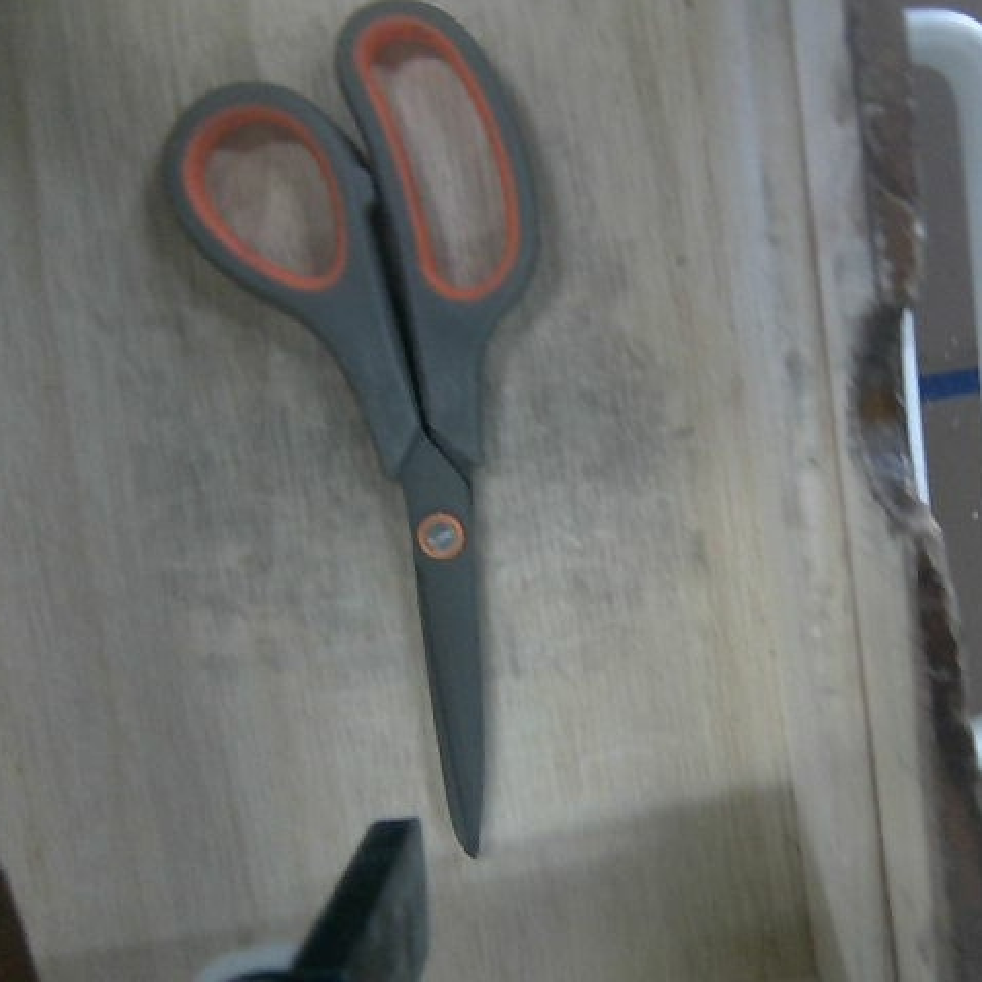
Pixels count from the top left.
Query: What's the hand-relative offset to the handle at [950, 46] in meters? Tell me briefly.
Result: About 0.053 meters to the right, 0.146 meters up and 0.053 meters forward.
